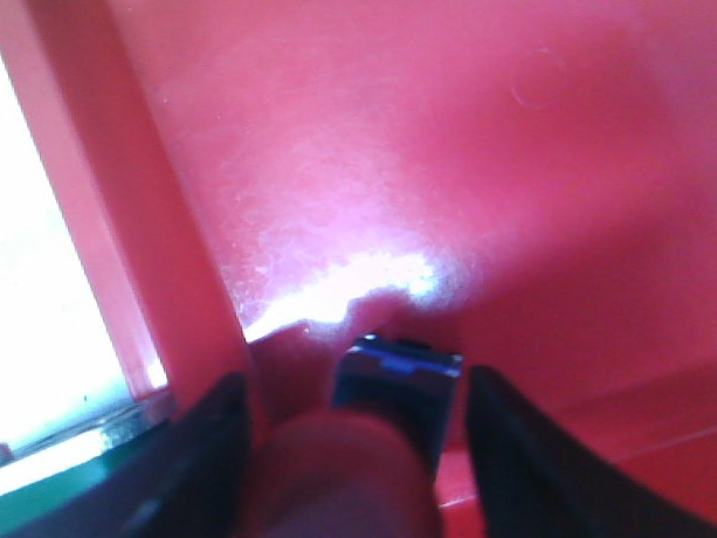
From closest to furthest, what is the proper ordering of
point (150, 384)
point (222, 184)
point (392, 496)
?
point (392, 496)
point (150, 384)
point (222, 184)

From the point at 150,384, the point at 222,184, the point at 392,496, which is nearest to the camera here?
the point at 392,496

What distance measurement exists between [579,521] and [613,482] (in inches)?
0.46

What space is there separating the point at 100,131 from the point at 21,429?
0.112m

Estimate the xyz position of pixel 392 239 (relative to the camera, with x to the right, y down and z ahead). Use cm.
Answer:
(1.0, -0.9, 17.3)

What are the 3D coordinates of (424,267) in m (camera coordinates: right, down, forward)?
(0.020, -0.001, 0.172)

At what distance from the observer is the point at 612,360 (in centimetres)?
16.4

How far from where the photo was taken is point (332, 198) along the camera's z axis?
0.175 meters

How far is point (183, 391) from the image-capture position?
15.8cm

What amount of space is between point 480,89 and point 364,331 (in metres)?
0.079

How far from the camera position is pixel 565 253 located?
0.164m

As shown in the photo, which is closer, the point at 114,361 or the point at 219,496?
the point at 219,496

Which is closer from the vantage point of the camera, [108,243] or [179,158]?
[108,243]

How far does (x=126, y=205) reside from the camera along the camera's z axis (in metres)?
0.165

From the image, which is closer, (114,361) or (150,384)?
(150,384)

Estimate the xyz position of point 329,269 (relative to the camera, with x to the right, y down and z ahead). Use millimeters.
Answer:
(-9, 0, 177)

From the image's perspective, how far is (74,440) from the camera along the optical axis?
0.119 metres

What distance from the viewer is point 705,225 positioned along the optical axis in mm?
157

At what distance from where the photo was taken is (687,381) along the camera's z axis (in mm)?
161

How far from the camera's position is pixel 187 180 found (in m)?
0.183

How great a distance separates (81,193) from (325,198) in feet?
0.225

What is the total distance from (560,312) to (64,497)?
0.430 ft

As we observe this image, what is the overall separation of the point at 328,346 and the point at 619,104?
0.355ft
